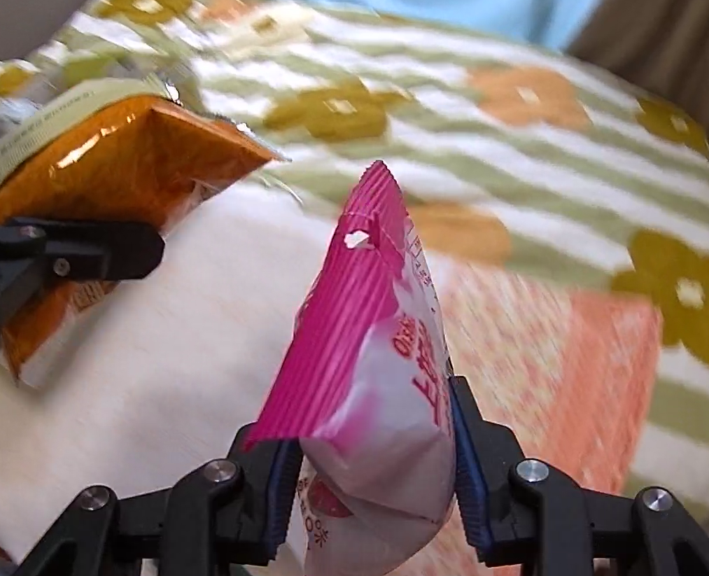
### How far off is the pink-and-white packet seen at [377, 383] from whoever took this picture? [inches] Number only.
2.9

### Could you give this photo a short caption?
A robot gripper holds up a snack-style packet above patterned fabric while another gripper grasps a second packet nearby.

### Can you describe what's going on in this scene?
Two black jaws at the bottom hold a pink and white packet upright, and on the left another black gripper part is against a shiny orange packet. Beneath them are a plain pale cloth, a peach-coloured speckled cloth and a green-and-white striped fabric with big olive and orange flowers. Something light blue and something dark brown are partly visible at the top.

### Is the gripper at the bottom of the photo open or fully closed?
It is partly open, with its two jaws held apart by the packet between them.

